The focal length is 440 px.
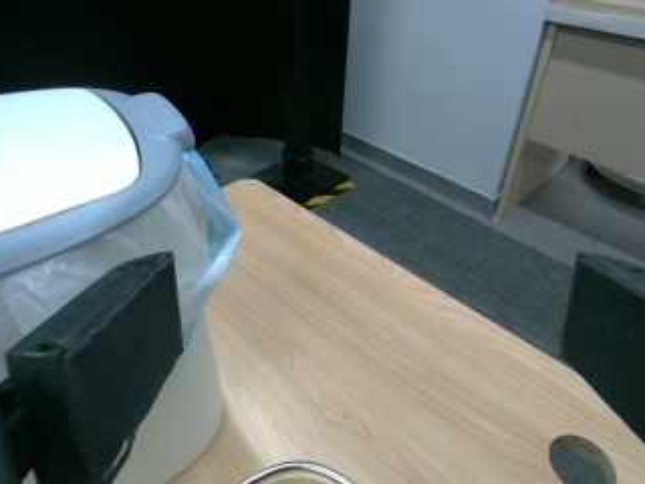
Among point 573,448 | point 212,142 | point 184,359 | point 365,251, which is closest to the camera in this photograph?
point 184,359

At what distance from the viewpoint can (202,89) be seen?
1.711 metres

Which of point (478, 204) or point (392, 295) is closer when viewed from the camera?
point (392, 295)

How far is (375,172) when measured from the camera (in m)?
1.882

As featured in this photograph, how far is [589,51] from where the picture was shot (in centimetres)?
117.9

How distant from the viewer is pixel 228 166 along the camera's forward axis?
1886 millimetres

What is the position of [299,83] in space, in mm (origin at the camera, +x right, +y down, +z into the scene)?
(-82, -563, 1559)

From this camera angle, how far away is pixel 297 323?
0.462m

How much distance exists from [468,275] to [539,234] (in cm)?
36.5

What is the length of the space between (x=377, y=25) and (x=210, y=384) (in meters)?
1.592

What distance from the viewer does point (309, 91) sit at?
1.605 m

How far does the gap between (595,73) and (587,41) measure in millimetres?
90

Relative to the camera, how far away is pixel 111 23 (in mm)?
1364

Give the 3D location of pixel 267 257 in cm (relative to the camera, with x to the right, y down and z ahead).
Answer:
(-6.8, 1.9, 54.5)

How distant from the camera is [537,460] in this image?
348mm

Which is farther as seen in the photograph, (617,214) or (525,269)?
(617,214)

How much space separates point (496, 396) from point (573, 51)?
47.09 inches
